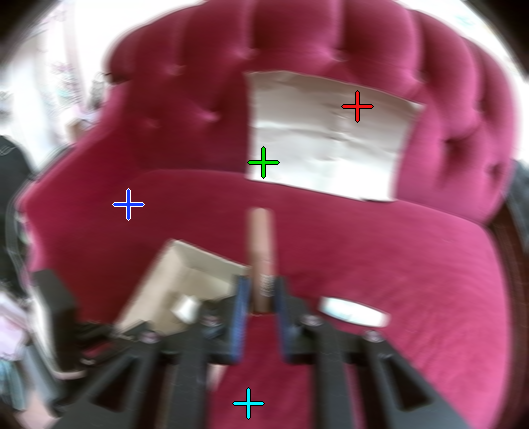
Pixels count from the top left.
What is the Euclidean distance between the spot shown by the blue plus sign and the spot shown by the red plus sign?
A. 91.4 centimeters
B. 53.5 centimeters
B
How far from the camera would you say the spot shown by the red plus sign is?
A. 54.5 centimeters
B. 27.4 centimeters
B
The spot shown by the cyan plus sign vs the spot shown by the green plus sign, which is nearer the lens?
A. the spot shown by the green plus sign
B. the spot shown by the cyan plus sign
B
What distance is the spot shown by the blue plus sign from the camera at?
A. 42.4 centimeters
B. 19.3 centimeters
A
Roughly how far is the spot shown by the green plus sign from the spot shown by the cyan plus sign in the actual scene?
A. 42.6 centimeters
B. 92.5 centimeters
A
